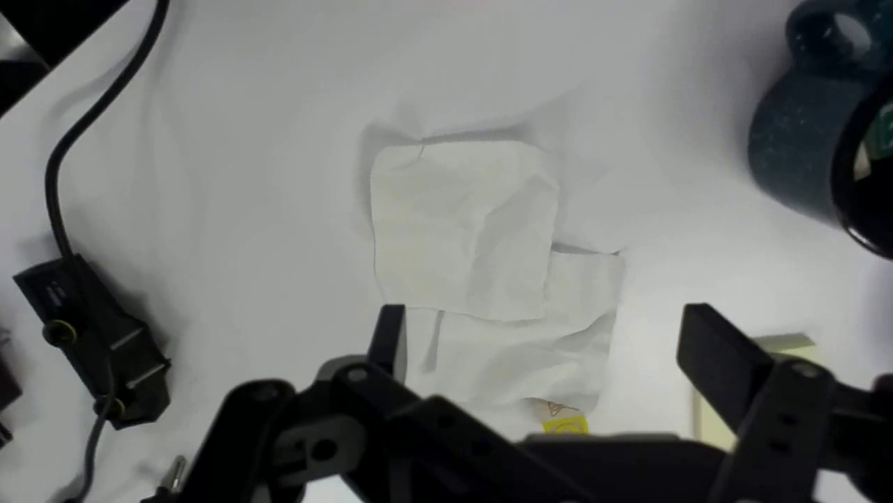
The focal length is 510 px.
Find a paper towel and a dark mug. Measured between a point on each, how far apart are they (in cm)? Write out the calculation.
Paper towel: pixel (463, 193), depth ≈ 32.6 cm
Dark mug: pixel (820, 107), depth ≈ 25.1 cm
Gap in the image plane ≈ 17.5 cm
Depth gap = 32.6 - 25.1 = 7.5 cm
Straight-line distance = √(gap in the image plane² + depth gap²) = √(17.5² + 7.5²) = 19.0 cm
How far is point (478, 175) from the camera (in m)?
0.32
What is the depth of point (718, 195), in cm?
32.6
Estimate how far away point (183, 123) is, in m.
0.33
